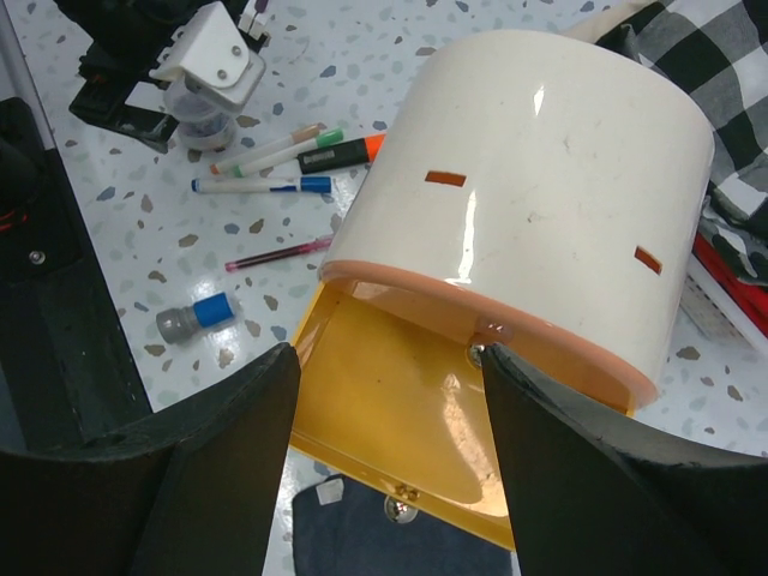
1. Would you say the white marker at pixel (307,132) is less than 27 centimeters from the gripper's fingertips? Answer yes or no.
No
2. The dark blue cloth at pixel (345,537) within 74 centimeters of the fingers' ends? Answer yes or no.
Yes
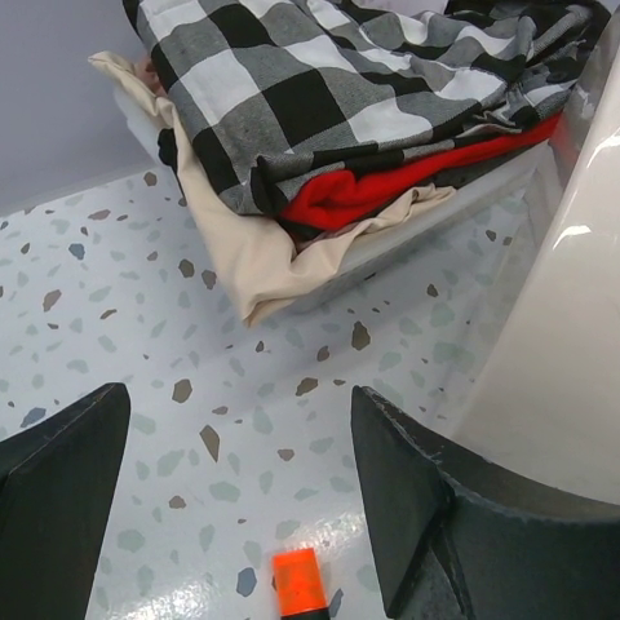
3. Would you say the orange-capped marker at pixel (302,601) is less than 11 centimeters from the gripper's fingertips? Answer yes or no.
No
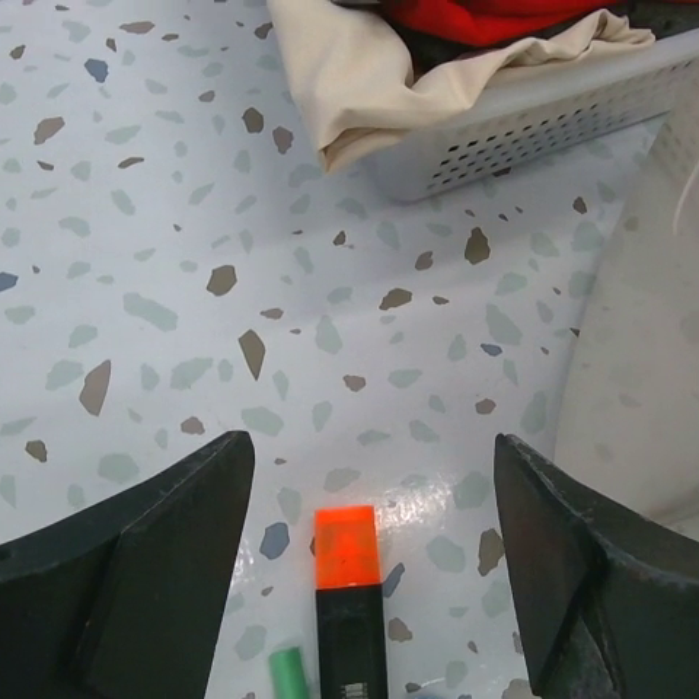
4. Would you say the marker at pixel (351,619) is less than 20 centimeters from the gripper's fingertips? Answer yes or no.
Yes
